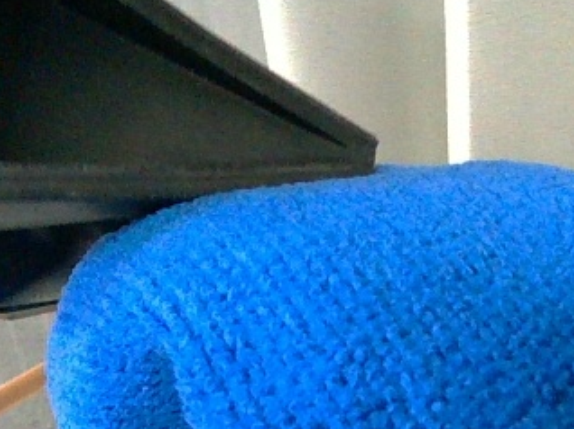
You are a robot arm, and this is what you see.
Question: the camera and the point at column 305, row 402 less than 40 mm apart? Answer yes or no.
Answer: No.

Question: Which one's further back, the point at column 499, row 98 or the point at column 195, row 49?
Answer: The point at column 499, row 98.

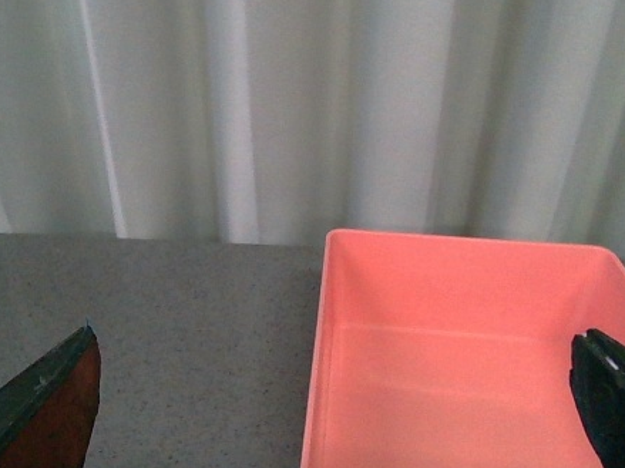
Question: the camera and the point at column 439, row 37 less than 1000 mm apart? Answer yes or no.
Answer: Yes.

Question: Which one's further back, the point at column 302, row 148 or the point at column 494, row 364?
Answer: The point at column 302, row 148.

